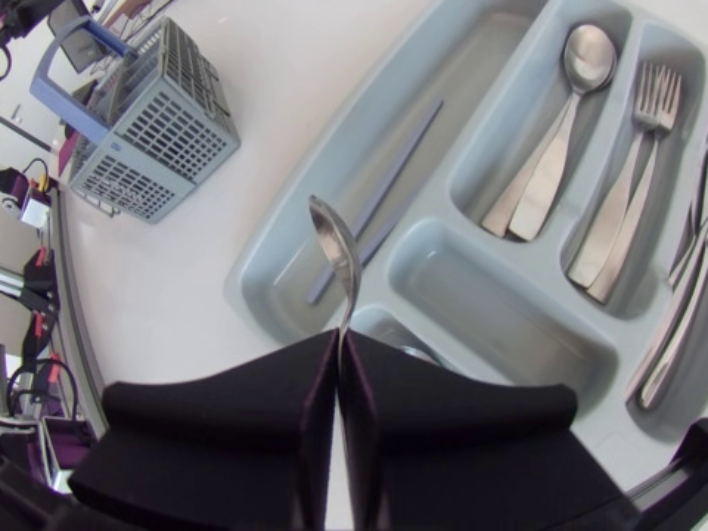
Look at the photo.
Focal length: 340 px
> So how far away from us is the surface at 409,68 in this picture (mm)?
210 mm
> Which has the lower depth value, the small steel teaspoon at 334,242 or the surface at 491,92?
the small steel teaspoon at 334,242
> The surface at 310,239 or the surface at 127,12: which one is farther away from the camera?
the surface at 127,12
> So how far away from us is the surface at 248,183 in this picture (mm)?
287 mm
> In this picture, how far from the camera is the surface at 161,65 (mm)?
206 mm
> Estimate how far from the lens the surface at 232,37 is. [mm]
411 mm
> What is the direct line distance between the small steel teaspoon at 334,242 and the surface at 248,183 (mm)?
198 mm
